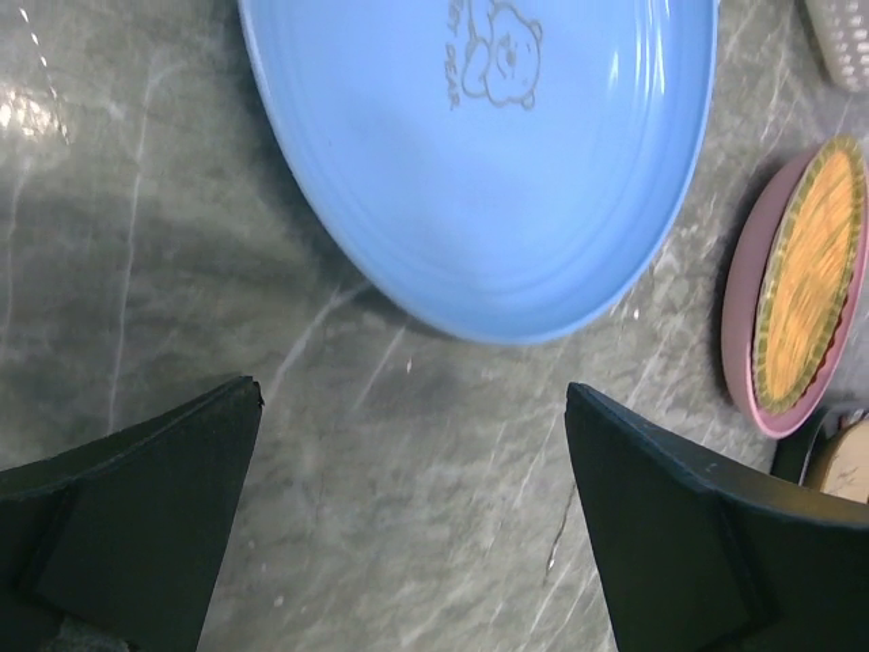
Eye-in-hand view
Operator question: is the blue plate at x=475, y=151 on the right of the gripper? Yes
What forward advance puts the fingertips level with the blue plate at x=475, y=151? A rough figure will do. 0.08 m from the fingertips.
